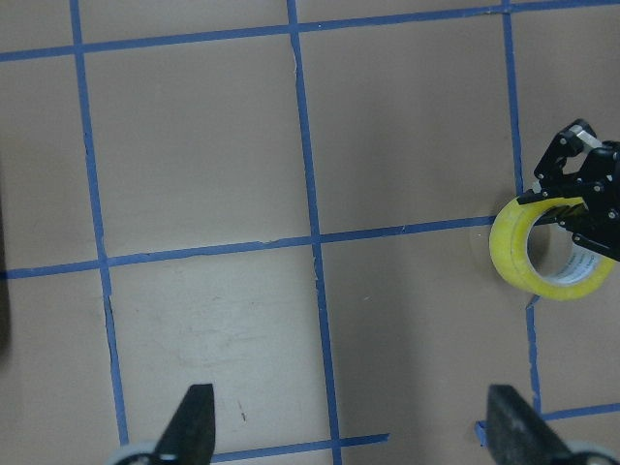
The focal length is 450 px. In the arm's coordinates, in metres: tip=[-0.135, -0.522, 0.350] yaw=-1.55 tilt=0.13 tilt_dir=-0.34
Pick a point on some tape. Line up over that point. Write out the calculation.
Tape: at (586, 268)
Spot straight below the gripper: (312, 288)
Gap right in the image ≈ 0.285 m
Gap up in the image ≈ 0.021 m
Image right, in the arm's axes = (cos(yaw), sin(yaw)) = (cos(-1.55), sin(-1.55)) = (0.021, -1.000)
Image up, in the arm's axes = (-sin(yaw), cos(yaw)) = (1.000, 0.021)
Move = gap right × image right + gap up × image up = 0.285 × (0.021, -1.000) + 0.021 × (1.000, 0.021) = (0.027, -0.285) m
New position = tip + move = (-0.135, -0.522) + (0.027, -0.285) = (-0.108, -0.807) m
Distance to move = √(0.027² + (-0.285)²) = 0.286 m
Lined up already (within 0.02 m)? 0.286 ≥ 0.02, so no
